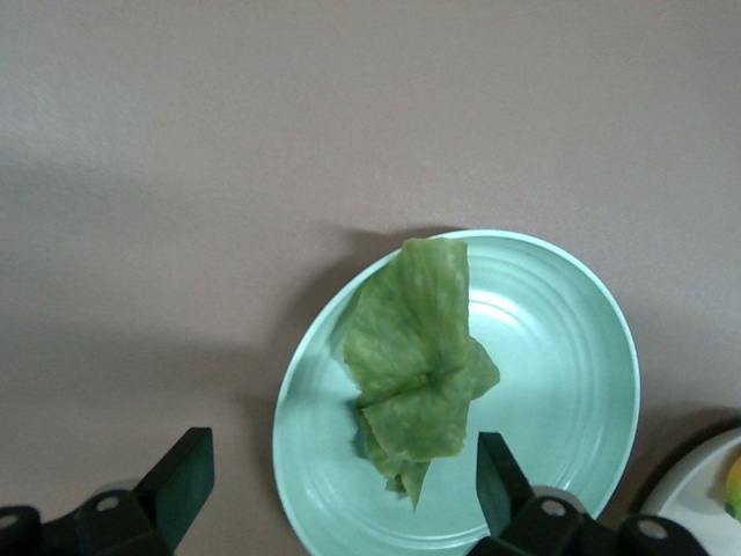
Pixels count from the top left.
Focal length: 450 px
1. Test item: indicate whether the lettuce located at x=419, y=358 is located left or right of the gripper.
right
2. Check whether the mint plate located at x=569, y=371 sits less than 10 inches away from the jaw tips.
yes
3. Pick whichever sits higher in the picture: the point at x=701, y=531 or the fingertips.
the fingertips
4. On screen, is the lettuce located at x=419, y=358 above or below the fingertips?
above
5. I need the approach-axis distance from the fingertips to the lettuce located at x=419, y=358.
roughly 1.7 inches
